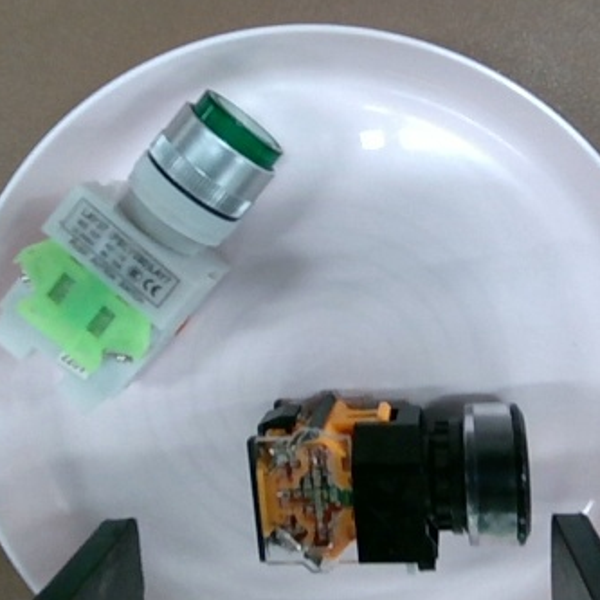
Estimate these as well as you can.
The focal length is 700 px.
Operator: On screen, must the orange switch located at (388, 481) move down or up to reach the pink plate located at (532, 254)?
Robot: up
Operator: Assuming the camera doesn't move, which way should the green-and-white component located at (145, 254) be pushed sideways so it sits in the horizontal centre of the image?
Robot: right
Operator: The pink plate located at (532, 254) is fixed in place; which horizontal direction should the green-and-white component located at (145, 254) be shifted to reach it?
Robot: right
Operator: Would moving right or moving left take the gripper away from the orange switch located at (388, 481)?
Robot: left
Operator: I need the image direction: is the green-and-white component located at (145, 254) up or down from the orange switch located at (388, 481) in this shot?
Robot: up
